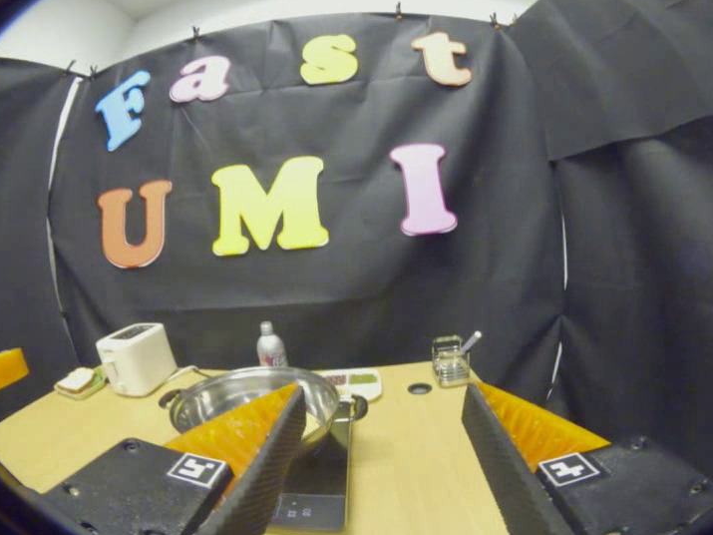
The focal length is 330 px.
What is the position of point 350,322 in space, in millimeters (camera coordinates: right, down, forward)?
(-19, 187, 943)

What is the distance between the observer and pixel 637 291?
0.561m

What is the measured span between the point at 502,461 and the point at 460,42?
1392 millimetres

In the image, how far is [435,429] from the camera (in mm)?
485

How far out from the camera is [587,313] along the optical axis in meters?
0.755

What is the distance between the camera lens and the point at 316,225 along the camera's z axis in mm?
945

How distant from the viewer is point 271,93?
36.73 inches

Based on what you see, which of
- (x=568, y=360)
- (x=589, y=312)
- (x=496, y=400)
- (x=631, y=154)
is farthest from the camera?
(x=568, y=360)

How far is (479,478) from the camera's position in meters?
0.329

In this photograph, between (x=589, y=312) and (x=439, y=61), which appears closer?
(x=589, y=312)

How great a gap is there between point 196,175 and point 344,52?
0.733m

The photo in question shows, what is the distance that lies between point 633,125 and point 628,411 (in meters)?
0.851

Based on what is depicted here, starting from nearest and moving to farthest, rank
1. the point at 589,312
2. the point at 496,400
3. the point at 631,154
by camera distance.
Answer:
the point at 496,400
the point at 631,154
the point at 589,312

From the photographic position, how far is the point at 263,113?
935 millimetres

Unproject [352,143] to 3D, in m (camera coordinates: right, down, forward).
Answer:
(-0.018, -0.444, 0.943)

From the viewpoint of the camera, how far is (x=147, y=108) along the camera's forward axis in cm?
90.9

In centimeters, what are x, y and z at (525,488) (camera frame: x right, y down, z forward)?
(4.5, 7.1, 5.9)

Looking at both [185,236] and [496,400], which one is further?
[185,236]

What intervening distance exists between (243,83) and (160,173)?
466 mm

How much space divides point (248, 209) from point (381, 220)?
412mm

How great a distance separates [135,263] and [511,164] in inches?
50.70

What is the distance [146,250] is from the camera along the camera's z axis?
903mm

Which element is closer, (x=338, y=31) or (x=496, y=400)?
(x=496, y=400)
